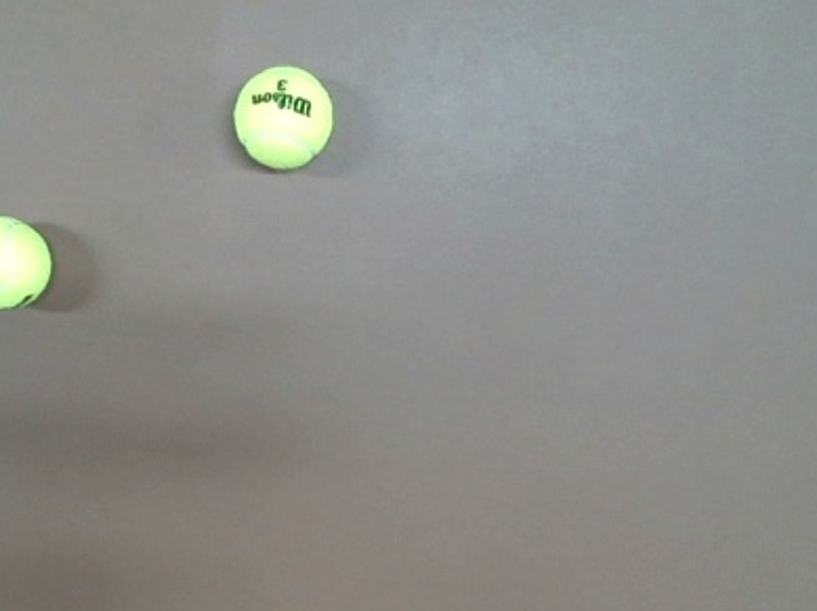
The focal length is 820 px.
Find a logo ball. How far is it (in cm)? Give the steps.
Pixel: (282, 116)
Endpoints: (246, 154), (318, 83)
Apparent size = sqrt((318 - 246)**2 + (154 - 83)**2) = 101 px
Physical size ~ 6.8 cm
Distance from the camera = focal length * physical size / apparent size = 820 * 6.8 / 101 = 55.2 cm
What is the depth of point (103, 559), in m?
0.686
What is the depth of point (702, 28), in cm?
57.5
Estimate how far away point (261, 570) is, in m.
0.684
